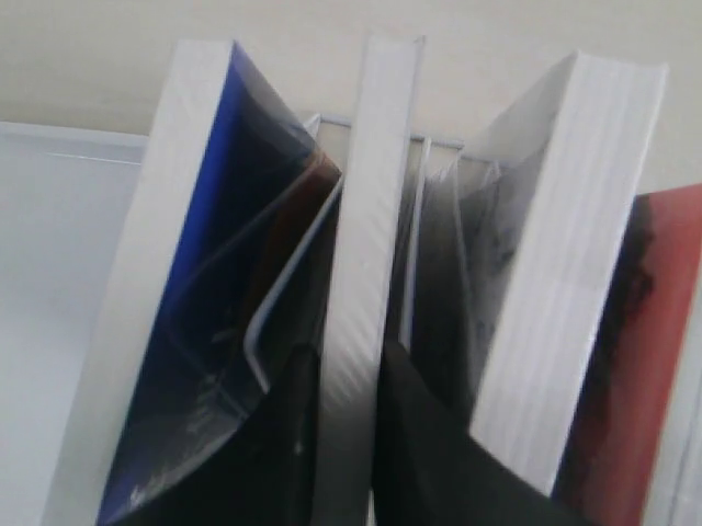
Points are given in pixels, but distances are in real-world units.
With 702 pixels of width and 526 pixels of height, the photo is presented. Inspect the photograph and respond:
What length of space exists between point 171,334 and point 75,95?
0.884 feet

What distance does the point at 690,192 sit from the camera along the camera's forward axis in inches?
4.23

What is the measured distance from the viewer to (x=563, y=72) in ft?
0.34

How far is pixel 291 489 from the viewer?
2.63 inches

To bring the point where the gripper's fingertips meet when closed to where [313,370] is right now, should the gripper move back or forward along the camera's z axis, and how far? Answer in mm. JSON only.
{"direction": "back", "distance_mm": 18}

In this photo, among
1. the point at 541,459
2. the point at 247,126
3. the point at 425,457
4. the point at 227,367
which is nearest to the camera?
the point at 425,457

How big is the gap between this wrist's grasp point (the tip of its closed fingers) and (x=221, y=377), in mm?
47

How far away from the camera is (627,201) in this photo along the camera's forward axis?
0.327 ft

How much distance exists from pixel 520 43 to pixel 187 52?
0.25 m

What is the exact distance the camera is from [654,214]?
11.9 centimetres

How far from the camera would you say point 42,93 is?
0.33 metres

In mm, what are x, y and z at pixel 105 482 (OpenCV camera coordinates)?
(-46, 46, 104)

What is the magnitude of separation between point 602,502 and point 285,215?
0.383 feet

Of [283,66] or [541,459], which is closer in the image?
[541,459]

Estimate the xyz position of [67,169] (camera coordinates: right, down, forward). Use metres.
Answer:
(-0.166, -0.042, 0.322)

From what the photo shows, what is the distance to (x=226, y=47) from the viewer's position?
0.11 m

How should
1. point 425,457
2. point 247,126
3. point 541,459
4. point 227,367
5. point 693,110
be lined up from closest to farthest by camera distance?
point 425,457
point 541,459
point 247,126
point 227,367
point 693,110

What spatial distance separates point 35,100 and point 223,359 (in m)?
0.26

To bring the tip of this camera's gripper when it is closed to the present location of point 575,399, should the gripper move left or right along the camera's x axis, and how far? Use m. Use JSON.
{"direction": "right", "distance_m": 0.042}

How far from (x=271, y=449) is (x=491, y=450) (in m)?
0.04

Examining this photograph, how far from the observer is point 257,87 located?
125mm

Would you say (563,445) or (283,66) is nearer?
(563,445)

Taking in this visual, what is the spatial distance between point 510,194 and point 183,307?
7.4 cm

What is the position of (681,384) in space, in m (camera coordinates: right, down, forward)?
(0.060, 0.026, 0.098)

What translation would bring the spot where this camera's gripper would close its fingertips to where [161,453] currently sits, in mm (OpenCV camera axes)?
(-42, 17, 4)

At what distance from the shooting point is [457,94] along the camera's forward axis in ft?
1.02

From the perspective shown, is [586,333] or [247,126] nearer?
[586,333]
